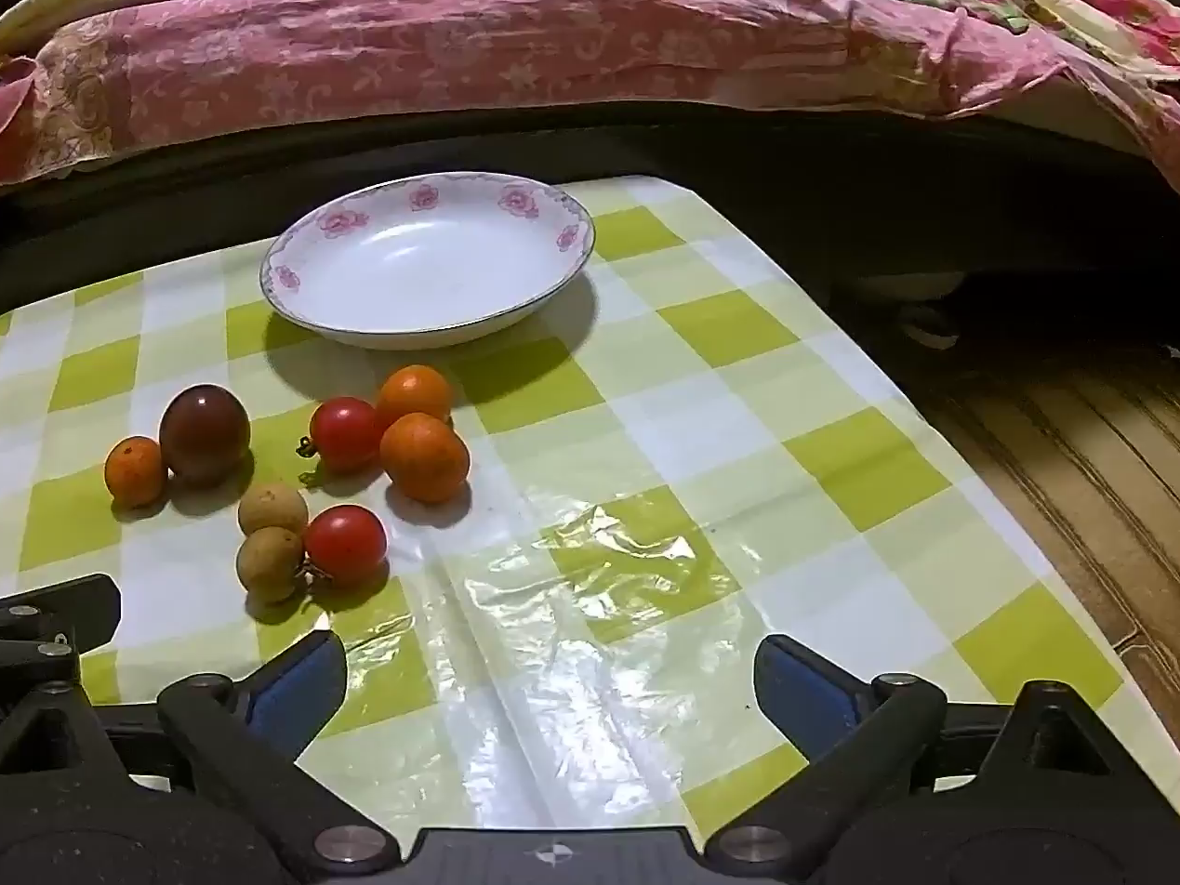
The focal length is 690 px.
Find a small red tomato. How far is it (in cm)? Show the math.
Pixel: (344, 538)
Edge pixels: (336, 506), (355, 583)
Size in pixels = sqrt((355 - 336)^2 + (583 - 506)^2) = 79 px
True size ≈ 2.8 cm
Depth = focal length * true size / size in pixels = 690 * 2.8 / 79 = 24.5 cm
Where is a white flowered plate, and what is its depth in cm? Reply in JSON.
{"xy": [426, 261], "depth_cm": 38.0}
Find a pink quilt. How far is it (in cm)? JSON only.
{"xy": [333, 43], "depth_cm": 36.1}
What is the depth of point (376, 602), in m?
0.23
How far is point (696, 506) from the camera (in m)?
0.26
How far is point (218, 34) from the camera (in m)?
0.34
